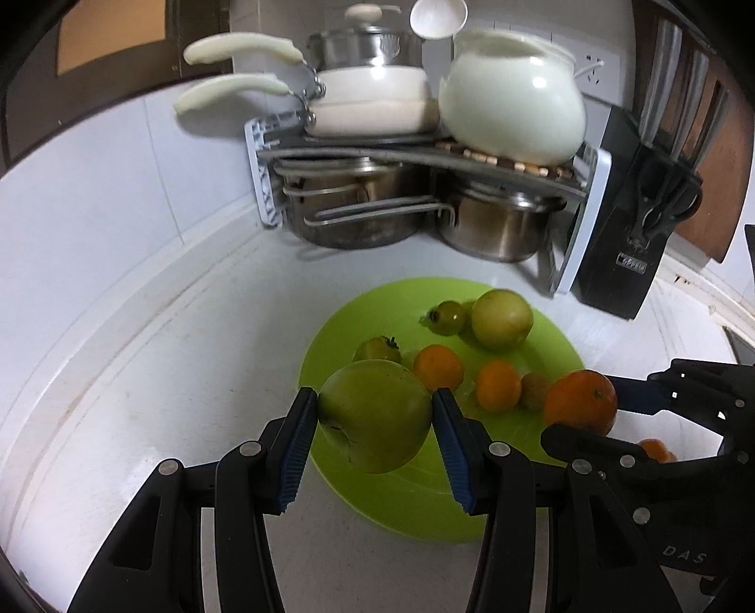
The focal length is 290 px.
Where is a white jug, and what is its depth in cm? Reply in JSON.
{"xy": [512, 104], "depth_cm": 16.9}
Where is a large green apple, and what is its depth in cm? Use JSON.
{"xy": [375, 425], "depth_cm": 9.9}
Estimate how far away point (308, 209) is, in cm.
31.2
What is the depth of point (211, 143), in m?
0.271
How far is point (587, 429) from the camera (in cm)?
10.2
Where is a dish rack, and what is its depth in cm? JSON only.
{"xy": [264, 179], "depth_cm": 33.8}
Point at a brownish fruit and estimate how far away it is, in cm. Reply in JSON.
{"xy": [536, 389], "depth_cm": 17.4}
